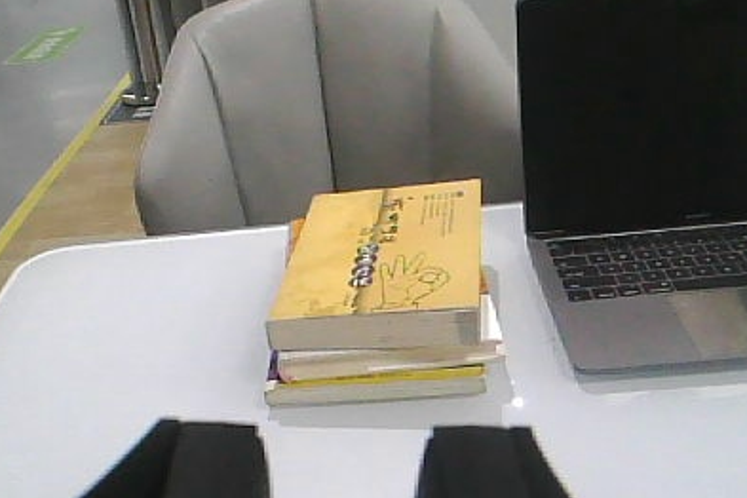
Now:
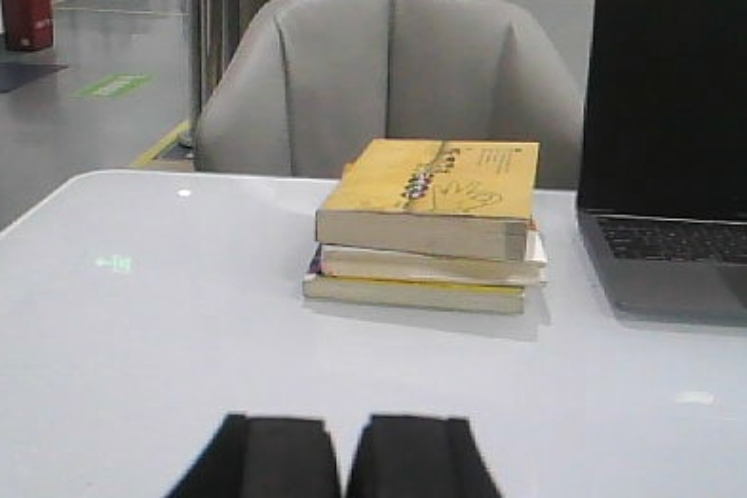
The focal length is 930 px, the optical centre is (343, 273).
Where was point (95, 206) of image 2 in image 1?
[46, 304]
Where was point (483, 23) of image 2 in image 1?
[409, 13]
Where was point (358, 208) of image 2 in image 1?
[307, 313]
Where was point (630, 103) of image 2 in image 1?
[565, 125]
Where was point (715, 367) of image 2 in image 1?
[678, 436]
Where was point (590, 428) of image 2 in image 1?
out of view
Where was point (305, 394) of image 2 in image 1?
out of view
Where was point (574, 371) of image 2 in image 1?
hidden
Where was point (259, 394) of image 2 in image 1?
out of view
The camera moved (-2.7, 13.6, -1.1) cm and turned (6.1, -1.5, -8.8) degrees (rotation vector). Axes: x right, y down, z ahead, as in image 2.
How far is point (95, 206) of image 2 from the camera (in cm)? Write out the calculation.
Same point in image 1: (46, 304)
Lens distortion: small
With the camera's turn undone = (46, 304) rotated by (-6.1, 1.5, 8.8) degrees = (62, 359)
Disparity in y = 359 - 206 = 153 px
Pixels from centre = 359 - 273 = 86 px
Depth = (focal length * move down - pixels from centre * move ahead) / disparity = (930 * 13.6 - 86 * (-1.1)) / 153 = (12648 - (-94.6)) / 153 = 12742.6 / 153 = 83.3 cm
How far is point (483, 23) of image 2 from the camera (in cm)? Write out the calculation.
Same point in image 1: (409, 13)
Lens distortion: small
With the camera's turn undone = (409, 13) rotated by (-6.1, 1.5, 8.8) degrees = (462, 131)
Disparity in y = 131 - 23 = 108 px
Pixels from centre = 131 - 273 = -142 px
Depth = (focal length * move down - pixels from centre * move ahead) / disparity = (930 * 13.6 - (-142) * (-1.1)) / 108 = (12648 - 156.2) / 108 = 12491.8 / 108 = 115.7 cm
